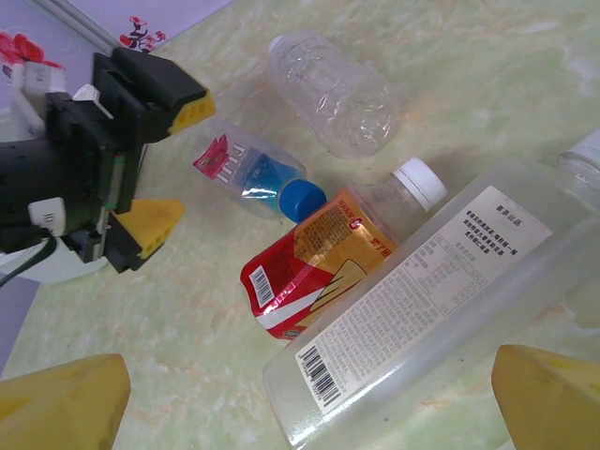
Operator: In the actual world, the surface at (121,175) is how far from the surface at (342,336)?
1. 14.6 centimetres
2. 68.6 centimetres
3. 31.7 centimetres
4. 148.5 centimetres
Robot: 1
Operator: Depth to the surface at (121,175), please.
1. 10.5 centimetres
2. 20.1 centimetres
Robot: 2
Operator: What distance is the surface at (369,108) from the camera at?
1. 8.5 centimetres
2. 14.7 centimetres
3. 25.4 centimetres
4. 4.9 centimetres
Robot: 3
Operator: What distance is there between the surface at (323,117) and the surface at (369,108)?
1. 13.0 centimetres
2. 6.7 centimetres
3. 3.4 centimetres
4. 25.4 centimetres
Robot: 3
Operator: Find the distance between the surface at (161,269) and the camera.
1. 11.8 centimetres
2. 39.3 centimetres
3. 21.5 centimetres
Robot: 2
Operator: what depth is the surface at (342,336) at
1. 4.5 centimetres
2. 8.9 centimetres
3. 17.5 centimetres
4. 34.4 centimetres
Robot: 3
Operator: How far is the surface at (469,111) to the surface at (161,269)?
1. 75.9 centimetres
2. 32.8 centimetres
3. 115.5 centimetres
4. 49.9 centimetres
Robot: 2
